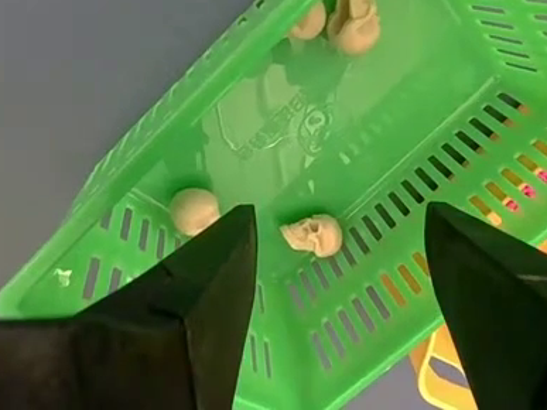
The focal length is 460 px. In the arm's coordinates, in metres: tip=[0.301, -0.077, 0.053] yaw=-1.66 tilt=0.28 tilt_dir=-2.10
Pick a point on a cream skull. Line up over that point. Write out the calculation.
Cream skull: at (313, 235)
Going straight down, the gripper lands at: (283, 133)
Offset right in the picture ≈ 0.008 m
Offset up in the picture ≈ -0.038 m
Picture right, in the arm's axes = (cos(yaw), sin(yaw)) = (cos(-1.66), sin(-1.66)) = (-0.089, -0.996)
Picture up, in the arm's axes = (-sin(yaw), cos(yaw)) = (0.996, -0.089)
Move = offset right × picture right + offset up × picture up = 0.008 × (-0.089, -0.996) + (-0.038) × (0.996, -0.089) = (-0.039, -0.005) m
Target = tip + move = (0.301, -0.077) + (-0.039, -0.005) = (0.262, -0.082) m
Length of the move = √((-0.039)² + (-0.005)²) = 0.039 m
Already lined up (within 0.02 m)? 0.039 ≥ 0.02, so no
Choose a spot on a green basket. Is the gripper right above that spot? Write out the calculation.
Green basket: at (493, 113)
Going straight down, the gripper lands at: (283, 133)
Offset right in the picture ≈ 0.079 m
Offset up in the picture ≈ 0.001 m
Picture right, in the arm's axes = (cos(yaw), sin(yaw)) = (cos(-1.66), sin(-1.66)) = (-0.089, -0.996)
Picture up, in the arm's axes = (-sin(yaw), cos(yaw)) = (0.996, -0.089)
Move = offset right × picture right + offset up × picture up = 0.079 × (-0.089, -0.996) + 0.001 × (0.996, -0.089) = (-0.006, -0.079) m
Target = tip + move = (0.301, -0.077) + (-0.006, -0.079) = (0.295, -0.156) m
Length of the move = √((-0.006)² + (-0.079)²) = 0.079 m
Lined up (within 0.02 m)? 0.079 ≥ 0.02, so no
